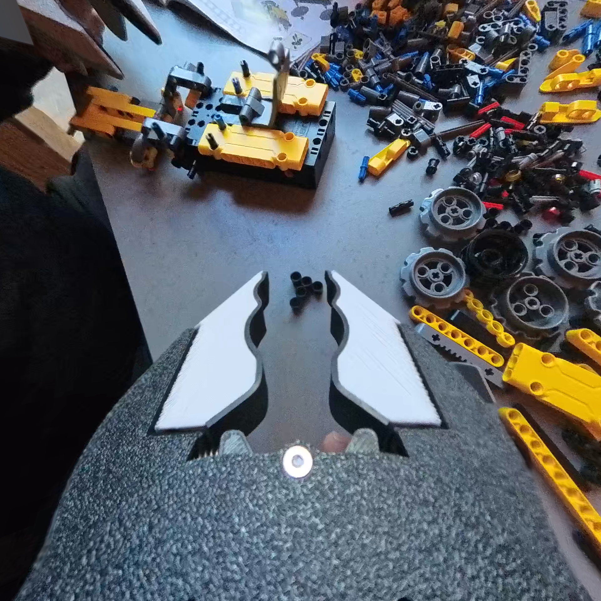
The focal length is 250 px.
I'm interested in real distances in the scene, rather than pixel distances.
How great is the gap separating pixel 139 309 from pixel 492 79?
1.032 ft

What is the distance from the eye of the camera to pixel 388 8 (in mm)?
219

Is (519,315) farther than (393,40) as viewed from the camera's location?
No

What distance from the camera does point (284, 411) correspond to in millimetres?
156

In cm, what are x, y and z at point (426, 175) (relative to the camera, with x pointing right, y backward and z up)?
(9.1, -18.3, 9.1)

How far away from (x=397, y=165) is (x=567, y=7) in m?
0.182

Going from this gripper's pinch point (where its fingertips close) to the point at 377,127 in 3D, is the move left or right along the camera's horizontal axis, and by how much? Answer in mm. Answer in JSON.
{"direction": "right", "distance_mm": 59}

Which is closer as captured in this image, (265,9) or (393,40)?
(393,40)

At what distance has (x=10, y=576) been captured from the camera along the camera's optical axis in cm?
19.3

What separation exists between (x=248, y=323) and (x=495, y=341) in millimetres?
144

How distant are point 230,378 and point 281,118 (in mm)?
186

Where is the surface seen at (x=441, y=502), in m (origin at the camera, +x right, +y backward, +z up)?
(0.026, -0.046, -0.037)

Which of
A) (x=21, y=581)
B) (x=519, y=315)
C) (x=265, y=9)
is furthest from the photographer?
(x=265, y=9)

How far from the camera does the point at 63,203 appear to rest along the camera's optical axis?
0.945 ft

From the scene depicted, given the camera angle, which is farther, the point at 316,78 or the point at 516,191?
the point at 316,78

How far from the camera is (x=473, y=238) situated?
0.162 m

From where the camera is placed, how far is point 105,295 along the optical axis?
0.848 ft

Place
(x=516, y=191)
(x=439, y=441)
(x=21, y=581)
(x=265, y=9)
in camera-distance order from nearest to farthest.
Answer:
(x=439, y=441) < (x=516, y=191) < (x=21, y=581) < (x=265, y=9)

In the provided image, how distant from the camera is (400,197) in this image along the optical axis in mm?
181

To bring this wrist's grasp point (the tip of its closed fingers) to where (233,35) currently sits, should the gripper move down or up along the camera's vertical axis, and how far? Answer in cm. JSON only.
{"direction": "up", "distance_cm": 23.5}

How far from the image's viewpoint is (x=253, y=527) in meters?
0.043

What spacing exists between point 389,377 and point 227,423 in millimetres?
47

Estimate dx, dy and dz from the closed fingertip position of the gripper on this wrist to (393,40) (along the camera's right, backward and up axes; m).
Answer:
(0.079, -0.061, 0.206)

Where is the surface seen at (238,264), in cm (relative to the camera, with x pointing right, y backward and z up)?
(-4.5, -18.4, 2.6)

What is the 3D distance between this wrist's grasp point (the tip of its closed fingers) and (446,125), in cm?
16.6

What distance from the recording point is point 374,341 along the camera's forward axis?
0.290ft

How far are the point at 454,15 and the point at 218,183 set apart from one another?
232 millimetres
